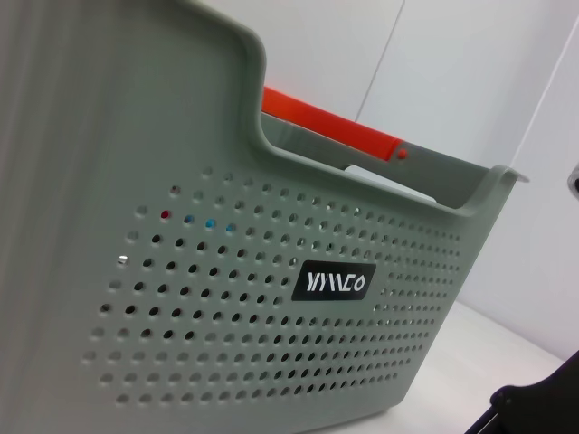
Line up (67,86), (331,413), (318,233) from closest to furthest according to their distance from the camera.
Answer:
(67,86), (318,233), (331,413)

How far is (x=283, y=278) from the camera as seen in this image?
258mm

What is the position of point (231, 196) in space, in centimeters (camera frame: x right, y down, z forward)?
(-2.1, -1.0, 22.3)

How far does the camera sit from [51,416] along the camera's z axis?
0.704 feet

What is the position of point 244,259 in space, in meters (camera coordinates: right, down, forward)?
(-0.017, 0.017, 0.240)

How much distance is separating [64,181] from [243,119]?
6.7cm

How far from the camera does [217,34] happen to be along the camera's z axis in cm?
19.0

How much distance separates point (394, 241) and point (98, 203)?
6.66 inches

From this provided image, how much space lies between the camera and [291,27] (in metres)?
0.517

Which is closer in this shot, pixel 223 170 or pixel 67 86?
pixel 67 86

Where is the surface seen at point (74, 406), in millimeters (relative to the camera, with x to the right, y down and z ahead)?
(-82, 73, 219)

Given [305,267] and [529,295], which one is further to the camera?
[529,295]

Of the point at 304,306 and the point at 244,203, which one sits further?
the point at 304,306

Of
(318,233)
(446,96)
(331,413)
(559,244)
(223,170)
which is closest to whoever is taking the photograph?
(223,170)

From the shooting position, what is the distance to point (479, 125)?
79.0 centimetres

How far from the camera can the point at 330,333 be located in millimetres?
299

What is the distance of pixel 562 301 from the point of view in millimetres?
828

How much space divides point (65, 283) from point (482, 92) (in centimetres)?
69.5

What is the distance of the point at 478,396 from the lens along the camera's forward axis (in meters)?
0.519

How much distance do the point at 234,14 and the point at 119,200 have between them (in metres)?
0.326

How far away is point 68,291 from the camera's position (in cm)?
19.9

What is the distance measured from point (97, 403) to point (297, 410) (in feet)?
0.402

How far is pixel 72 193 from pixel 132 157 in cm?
2.3
